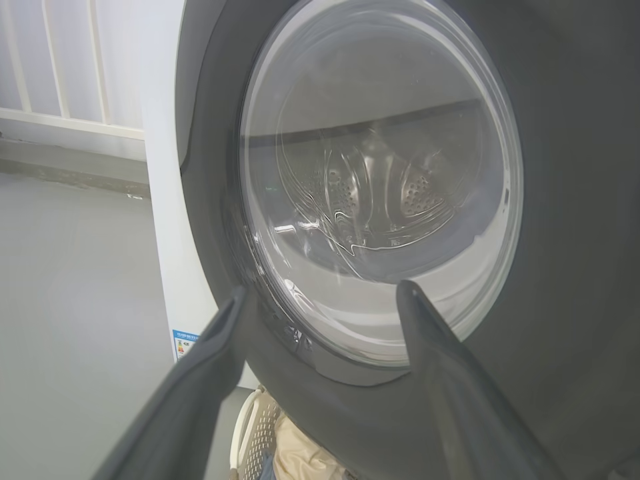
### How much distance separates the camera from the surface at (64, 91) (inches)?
52.4 in

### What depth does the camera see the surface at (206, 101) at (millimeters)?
374 mm

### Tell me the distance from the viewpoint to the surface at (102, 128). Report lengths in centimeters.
137.9 cm

